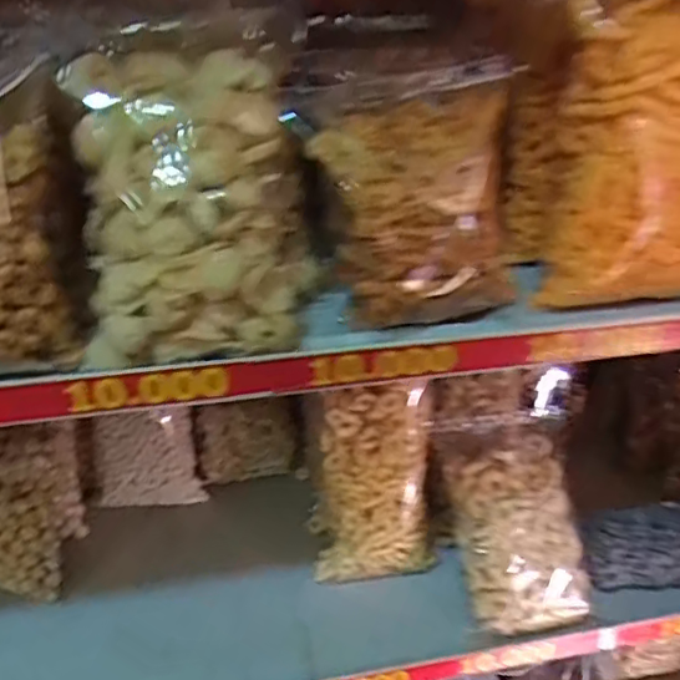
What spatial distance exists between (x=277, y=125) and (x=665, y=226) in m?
0.245

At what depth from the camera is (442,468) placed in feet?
2.218

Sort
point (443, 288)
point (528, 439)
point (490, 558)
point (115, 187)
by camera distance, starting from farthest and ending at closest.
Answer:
point (528, 439), point (490, 558), point (443, 288), point (115, 187)

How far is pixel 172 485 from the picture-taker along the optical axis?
31.20 inches

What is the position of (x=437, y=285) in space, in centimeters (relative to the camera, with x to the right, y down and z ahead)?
(6.1, -3.4, 44.0)

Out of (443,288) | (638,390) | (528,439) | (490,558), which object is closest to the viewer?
(443,288)

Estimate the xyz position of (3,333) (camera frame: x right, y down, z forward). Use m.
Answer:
(-0.188, -0.004, 0.397)

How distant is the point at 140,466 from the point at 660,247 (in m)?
0.566

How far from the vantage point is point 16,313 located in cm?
39.7

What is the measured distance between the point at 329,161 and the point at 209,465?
508 millimetres

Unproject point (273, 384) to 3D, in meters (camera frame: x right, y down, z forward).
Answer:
(-0.040, 0.027, 0.426)

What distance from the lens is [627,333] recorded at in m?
0.445

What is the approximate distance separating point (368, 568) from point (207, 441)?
0.769ft

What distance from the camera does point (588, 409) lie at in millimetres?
847

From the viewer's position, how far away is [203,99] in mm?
387

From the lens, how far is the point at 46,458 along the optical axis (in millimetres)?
687

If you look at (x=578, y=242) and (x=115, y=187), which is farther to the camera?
(x=578, y=242)

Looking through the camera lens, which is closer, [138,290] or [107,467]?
[138,290]

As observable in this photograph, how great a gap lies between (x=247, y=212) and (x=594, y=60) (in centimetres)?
21.7

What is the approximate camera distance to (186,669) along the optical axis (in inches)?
24.82

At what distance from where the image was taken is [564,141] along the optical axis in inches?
17.72

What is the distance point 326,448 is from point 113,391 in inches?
12.01

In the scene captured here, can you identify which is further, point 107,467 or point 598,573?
point 107,467
